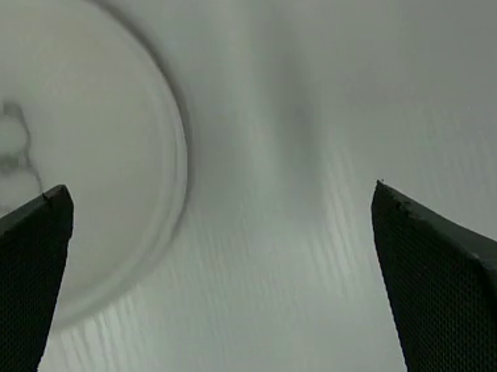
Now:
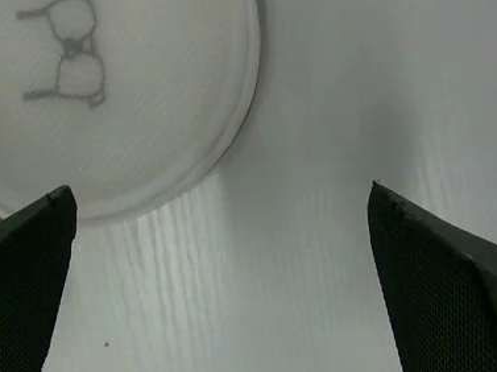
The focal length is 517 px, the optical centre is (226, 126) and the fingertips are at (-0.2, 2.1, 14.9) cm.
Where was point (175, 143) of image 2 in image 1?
[116, 247]
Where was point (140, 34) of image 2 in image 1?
[73, 149]
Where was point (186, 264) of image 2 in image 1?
[133, 354]
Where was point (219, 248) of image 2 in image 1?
[163, 338]
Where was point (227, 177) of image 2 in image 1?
[165, 275]
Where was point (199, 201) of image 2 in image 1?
[141, 297]
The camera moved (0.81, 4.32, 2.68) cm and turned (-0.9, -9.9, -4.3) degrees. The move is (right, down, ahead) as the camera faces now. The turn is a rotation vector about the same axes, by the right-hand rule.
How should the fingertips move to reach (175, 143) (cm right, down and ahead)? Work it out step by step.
In image 1: (116, 247)
Lens distortion: small
With the camera's turn undone = (116, 247) rotated by (0.9, 9.9, 4.3) degrees = (199, 231)
Disparity in y = 231 − 143 = 88 px
Pixels from centre = 231 − 126 = 105 px
Depth = (focal length × move down − pixels from centre × move ahead) / disparity = (517 × 4.32 − 105 × 2.68) / 88 = (2233.44 − 281.4) / 88 = 1952.04 / 88 = 22.2 cm
Right of the camera = (x − centre x) × depth / focal length = (175 − 226) × 22.2 / 517 = -2.2 cm
Down from the camera = (y − centre y) × depth / focal length = (143 − 126) × 22.2 / 517 = 0.7 cm
Offset = (right, down, depth) − fingertips = (-2.2, 0.7, 22.2) − (-0.2, 2.1, 14.9) = (-2.0, -1.4, 7.3) cm
If I closed now, would that point be between the fingertips? no
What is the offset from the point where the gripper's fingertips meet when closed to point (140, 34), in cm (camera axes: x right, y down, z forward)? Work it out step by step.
In image 1: (73, 149)
Lens distortion: small
With the camera's turn undone = (73, 149) rotated by (0.9, 9.9, 4.3) degrees = (165, 132)
Disparity in y = 132 − 34 = 98 px
Pixels from centre = 132 − 126 = 6 px
Depth = (focal length × move down − pixels from centre × move ahead) / disparity = (517 × 4.32 − 6 × 2.68) / 98 = (2233.44 − 16.08) / 98 = 2217.36 / 98 = 22.6 cm
Right of the camera = (x − centre x) × depth / focal length = (140 − 226) × 22.6 / 517 = -3.8 cm
Down from the camera = (y − centre y) × depth / focal length = (34 − 126) × 22.6 / 517 = -4.0 cm
Offset = (right, down, depth) − fingertips = (-3.8, -4.0, 22.6) − (-0.2, 2.1, 14.9) = (-3.6, -6.1, 7.7) cm
If I closed now, would that point be between the fingertips? no
